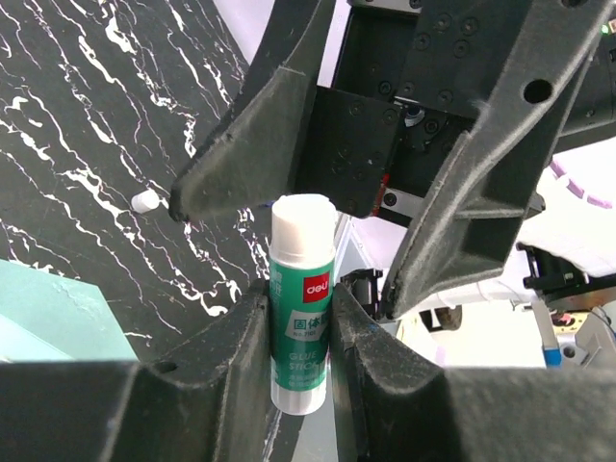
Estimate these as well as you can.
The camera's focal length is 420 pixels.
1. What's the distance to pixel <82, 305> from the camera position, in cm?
34.2 centimeters
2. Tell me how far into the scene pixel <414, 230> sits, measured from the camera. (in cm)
10.5 centimeters
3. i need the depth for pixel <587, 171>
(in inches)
27.7 inches
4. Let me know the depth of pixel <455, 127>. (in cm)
16.9 centimeters
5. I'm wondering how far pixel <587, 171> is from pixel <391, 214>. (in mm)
681 millimeters
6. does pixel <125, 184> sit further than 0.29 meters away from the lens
Yes
